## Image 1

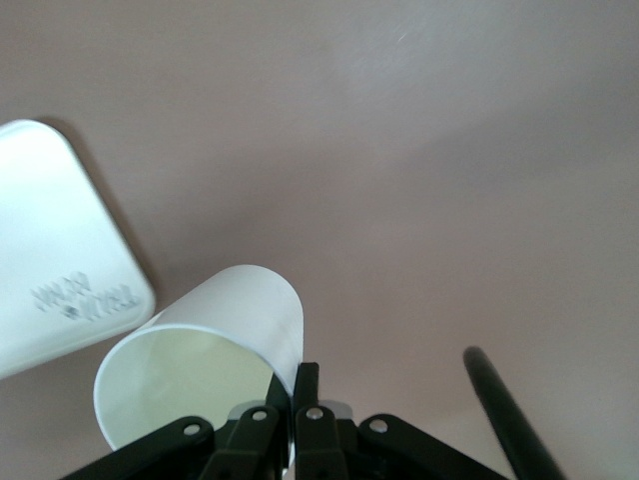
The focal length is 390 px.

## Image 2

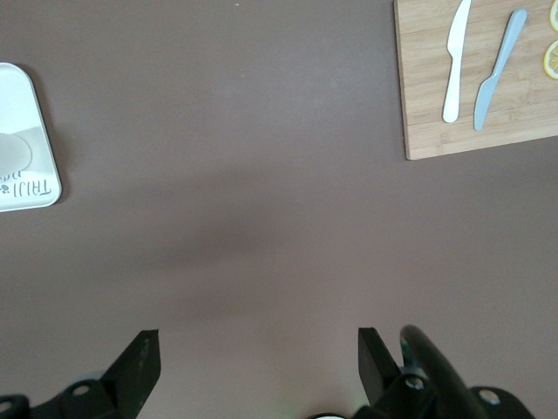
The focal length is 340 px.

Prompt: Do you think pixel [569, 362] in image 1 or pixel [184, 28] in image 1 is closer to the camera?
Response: Pixel [184, 28] in image 1

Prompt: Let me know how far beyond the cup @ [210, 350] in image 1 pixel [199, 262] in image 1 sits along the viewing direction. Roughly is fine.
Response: Approx. 20 cm

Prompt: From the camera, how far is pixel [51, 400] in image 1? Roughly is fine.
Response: Approx. 44 cm

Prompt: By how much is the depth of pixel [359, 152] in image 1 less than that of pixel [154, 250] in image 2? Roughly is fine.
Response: 21 cm

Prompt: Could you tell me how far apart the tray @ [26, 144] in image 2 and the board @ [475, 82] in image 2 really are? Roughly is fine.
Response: Approx. 71 cm

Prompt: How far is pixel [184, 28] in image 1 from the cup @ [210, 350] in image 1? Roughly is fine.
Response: Approx. 28 cm

